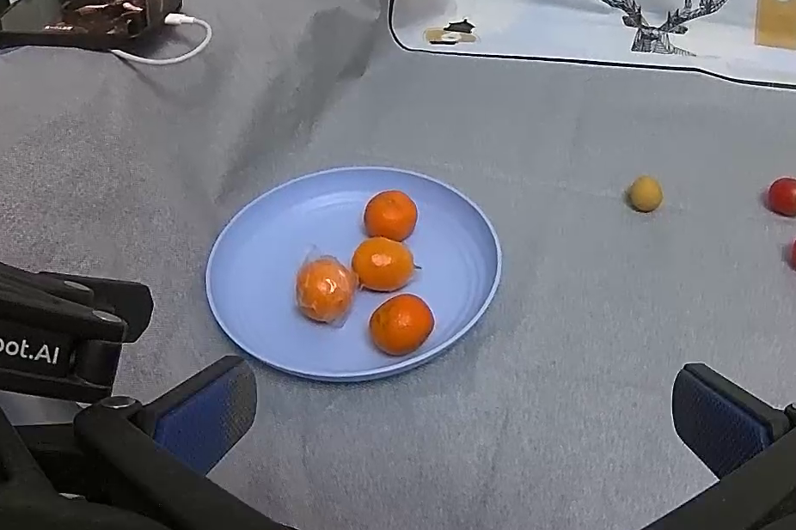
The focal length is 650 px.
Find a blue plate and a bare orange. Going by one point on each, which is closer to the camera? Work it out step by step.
Blue plate: at (306, 216), depth ≈ 47.8 cm
Bare orange: at (401, 321), depth ≈ 37.5 cm
Comparison: 37.5 < 47.8
Answer: bare orange
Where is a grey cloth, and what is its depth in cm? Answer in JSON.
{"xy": [91, 162], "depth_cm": 36.5}
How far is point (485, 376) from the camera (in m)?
0.384
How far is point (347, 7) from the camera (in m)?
0.595
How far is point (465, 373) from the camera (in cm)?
38.6
